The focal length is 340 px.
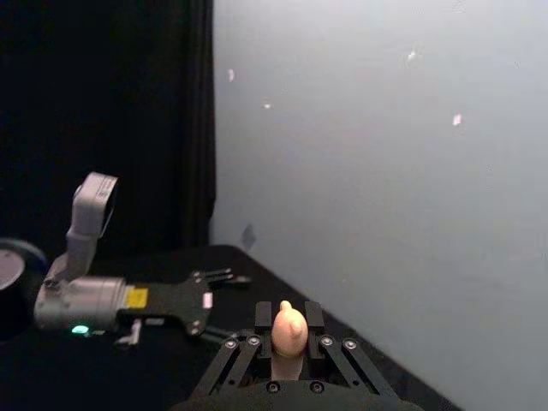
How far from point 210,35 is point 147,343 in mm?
813

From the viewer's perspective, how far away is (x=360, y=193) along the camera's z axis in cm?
55.5

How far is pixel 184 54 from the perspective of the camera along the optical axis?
3.081 feet

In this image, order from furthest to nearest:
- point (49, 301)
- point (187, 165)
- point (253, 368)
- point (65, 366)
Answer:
point (187, 165)
point (65, 366)
point (49, 301)
point (253, 368)

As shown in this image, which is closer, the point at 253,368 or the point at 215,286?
the point at 253,368

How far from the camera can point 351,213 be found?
573 millimetres

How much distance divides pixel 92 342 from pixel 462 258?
53.1 cm

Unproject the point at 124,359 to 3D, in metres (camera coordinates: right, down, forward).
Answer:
(-0.206, 0.215, 0.468)

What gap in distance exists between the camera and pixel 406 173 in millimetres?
481

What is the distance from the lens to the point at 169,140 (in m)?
0.96

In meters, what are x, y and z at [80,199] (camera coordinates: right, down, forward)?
(-0.151, -0.005, 0.263)

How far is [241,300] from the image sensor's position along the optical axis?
0.65m

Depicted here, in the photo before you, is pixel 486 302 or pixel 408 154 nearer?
pixel 486 302

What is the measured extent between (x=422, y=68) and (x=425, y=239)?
23.1cm

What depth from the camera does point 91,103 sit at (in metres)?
0.83

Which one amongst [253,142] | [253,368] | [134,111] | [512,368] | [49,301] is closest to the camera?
[253,368]

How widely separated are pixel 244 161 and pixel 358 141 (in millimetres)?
377

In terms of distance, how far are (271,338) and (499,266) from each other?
0.36 metres

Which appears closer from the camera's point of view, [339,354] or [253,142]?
[339,354]

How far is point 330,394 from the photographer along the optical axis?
0.311 ft

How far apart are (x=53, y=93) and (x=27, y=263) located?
60.7 centimetres

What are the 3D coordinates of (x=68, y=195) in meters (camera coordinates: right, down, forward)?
(-0.516, -0.026, 0.848)

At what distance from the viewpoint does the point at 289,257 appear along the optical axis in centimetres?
73.3
